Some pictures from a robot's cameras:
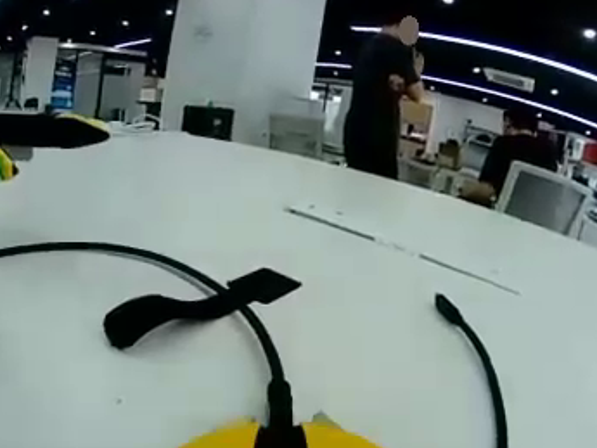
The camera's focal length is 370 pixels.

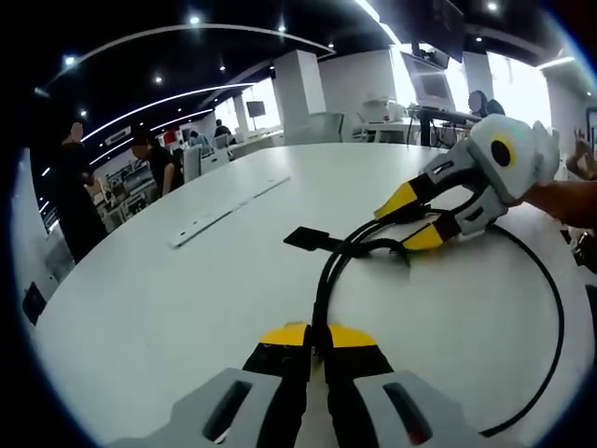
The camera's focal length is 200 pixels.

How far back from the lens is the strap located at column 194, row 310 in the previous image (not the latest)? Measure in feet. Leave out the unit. 0.6
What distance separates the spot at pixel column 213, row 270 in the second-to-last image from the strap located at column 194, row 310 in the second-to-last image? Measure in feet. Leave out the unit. 0.2
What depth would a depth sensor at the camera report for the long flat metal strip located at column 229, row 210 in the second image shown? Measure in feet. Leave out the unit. 1.1
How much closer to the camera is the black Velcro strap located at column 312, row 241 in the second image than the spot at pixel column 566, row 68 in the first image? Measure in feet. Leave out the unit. 10.7
